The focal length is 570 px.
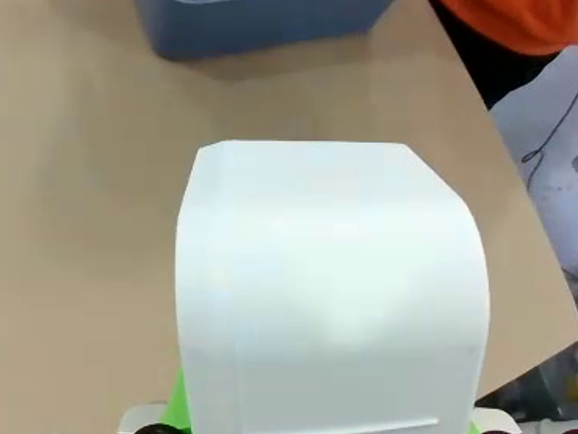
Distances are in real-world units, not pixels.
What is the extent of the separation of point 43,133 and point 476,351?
467 mm

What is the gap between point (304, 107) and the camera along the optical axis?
0.55 metres

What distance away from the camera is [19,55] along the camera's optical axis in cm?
48.6

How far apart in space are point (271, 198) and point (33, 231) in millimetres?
407

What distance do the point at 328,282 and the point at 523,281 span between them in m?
0.54

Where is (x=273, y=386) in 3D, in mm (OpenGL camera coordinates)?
(-2, -24, -78)

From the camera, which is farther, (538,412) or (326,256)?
(538,412)

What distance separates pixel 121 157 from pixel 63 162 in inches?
2.02

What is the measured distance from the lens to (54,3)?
0.52 metres

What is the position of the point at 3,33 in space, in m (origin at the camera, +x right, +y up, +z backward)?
(-0.278, 0.181, -0.489)

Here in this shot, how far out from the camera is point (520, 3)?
63.9cm

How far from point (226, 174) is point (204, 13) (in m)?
0.41

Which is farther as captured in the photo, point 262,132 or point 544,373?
point 544,373

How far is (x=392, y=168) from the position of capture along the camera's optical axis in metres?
0.10

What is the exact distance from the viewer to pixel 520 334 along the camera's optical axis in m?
0.53

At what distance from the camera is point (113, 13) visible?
53.0 centimetres

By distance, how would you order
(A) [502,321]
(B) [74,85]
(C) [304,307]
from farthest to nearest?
(A) [502,321], (B) [74,85], (C) [304,307]

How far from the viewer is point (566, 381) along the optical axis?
1062 millimetres

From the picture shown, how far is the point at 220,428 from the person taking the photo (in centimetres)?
8.1

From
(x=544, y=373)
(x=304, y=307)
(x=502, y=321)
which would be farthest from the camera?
(x=544, y=373)

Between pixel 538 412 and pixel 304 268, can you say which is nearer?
pixel 304 268

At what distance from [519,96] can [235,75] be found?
5.477 feet

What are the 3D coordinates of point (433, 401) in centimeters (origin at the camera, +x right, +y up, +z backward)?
(2.2, -2.8, -8.2)
